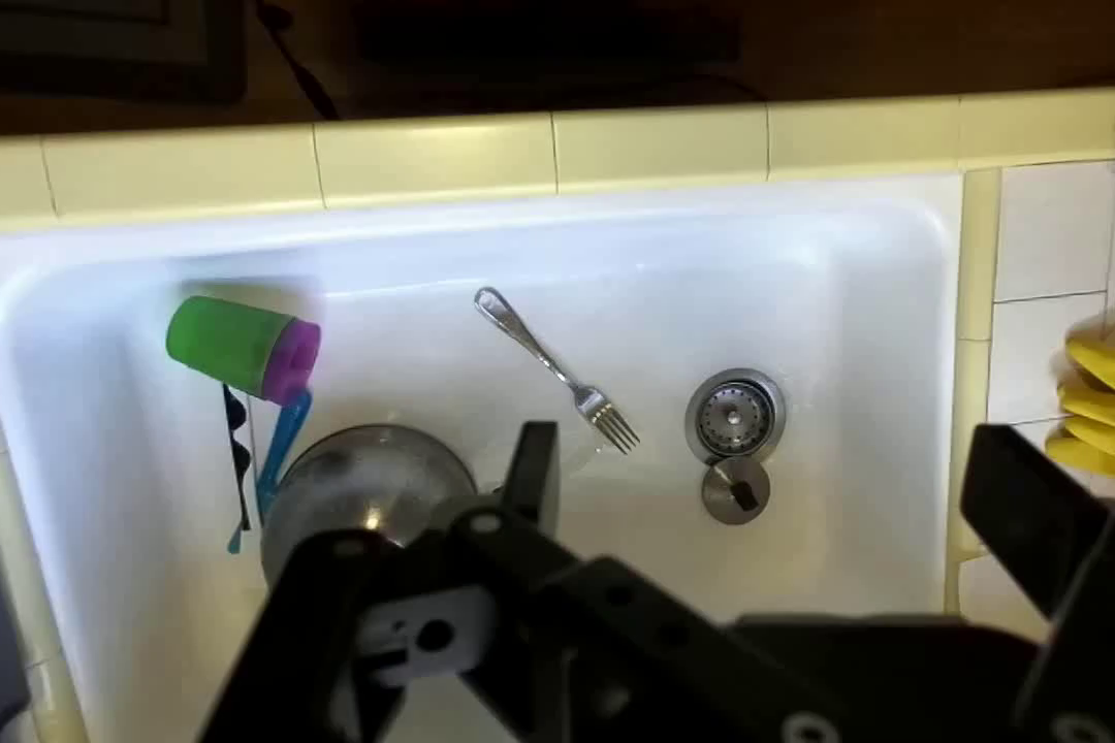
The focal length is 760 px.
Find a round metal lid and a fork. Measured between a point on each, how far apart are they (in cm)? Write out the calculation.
Round metal lid: at (724, 506), depth ≈ 80.6 cm
Fork: at (539, 357), depth ≈ 73.4 cm
Offset in the image plane ≈ 24.6 cm
Depth offset = 80.6 − 73.4 = 7.2 cm
Distance = √(offset in the image plane² + depth offset²) = √(24.6² + 7.2²) = 25.6 cm
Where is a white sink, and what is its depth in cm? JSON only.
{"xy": [891, 309], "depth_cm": 72.3}
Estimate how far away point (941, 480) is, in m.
0.699
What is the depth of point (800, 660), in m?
0.090
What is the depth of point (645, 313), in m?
0.751
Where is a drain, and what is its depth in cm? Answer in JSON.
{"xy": [720, 413], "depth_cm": 79.2}
